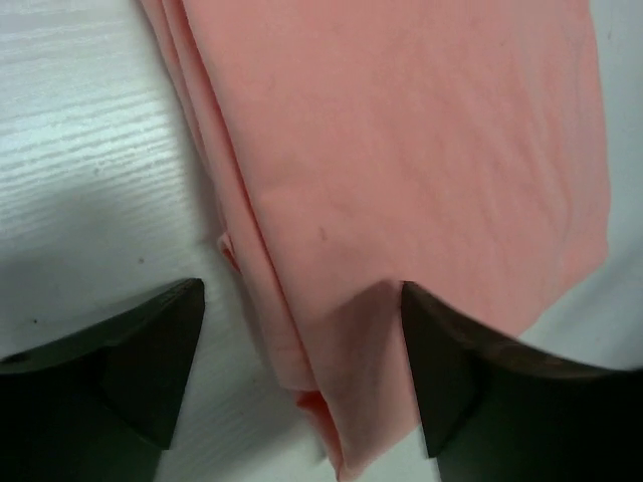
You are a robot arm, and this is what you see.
the pink shirt at (423,151) lateral offset: 51 millimetres to the right
